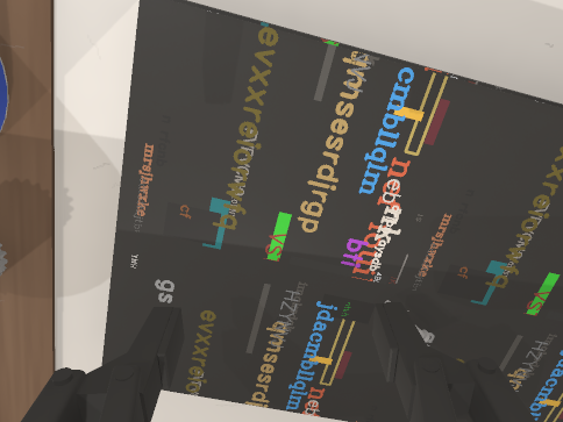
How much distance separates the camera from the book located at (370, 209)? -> 0.168 meters
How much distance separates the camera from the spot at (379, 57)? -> 0.146 meters
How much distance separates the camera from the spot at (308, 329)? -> 0.193 meters
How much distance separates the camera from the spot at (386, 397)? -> 0.210 meters
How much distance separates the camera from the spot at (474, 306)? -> 0.187 meters
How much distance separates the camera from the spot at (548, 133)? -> 0.154 meters
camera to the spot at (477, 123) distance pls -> 0.153 meters
